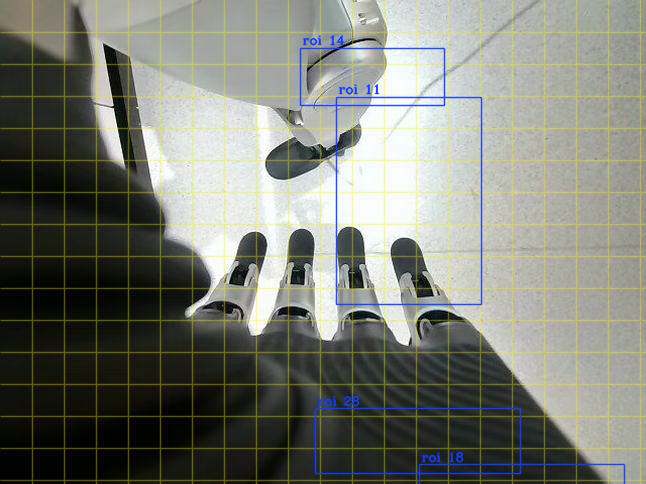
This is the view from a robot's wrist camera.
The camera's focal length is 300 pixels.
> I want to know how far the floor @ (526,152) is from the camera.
502mm
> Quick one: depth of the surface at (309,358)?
69mm
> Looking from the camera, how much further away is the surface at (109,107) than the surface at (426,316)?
385mm
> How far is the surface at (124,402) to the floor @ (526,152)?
640mm
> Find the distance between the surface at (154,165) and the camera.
595mm
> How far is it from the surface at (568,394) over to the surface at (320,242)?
584mm
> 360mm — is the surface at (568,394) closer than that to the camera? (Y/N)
N
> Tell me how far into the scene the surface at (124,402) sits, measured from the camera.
46mm
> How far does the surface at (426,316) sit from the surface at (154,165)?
622mm
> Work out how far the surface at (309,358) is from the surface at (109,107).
564mm
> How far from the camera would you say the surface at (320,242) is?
599mm
